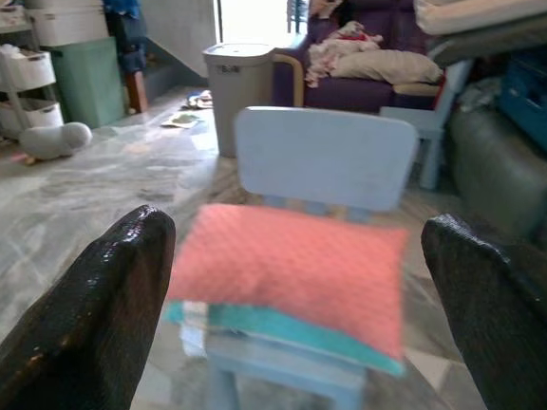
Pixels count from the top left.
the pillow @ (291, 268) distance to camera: 643 millimeters.
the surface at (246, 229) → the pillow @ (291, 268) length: 126 millimeters.
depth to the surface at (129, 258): 73 millimeters.
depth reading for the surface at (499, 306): 71 millimeters.
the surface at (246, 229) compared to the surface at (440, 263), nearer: The surface at (440, 263).
